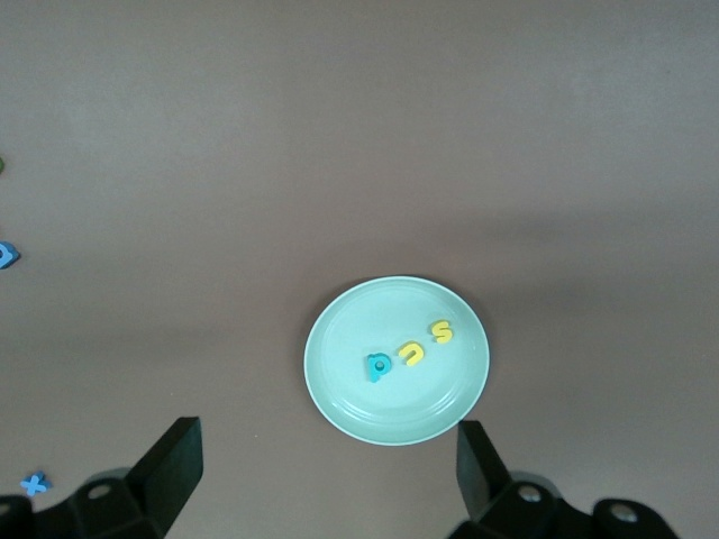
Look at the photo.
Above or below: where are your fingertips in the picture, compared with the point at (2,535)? above
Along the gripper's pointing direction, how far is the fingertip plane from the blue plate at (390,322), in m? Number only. 0.307
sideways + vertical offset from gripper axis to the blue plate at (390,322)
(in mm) right: 44, down: 32
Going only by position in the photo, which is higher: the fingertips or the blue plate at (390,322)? the blue plate at (390,322)
